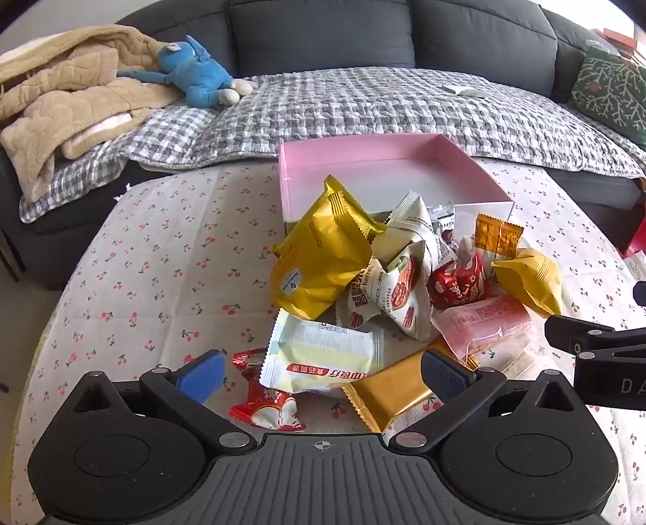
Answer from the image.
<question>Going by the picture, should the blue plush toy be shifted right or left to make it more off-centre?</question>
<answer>Left.</answer>
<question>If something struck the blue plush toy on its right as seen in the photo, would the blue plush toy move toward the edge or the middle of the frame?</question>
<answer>The edge.</answer>
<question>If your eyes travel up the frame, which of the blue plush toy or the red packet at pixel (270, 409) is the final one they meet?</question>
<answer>The blue plush toy.</answer>
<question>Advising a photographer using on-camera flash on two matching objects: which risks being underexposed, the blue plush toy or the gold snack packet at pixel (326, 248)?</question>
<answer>The blue plush toy.</answer>
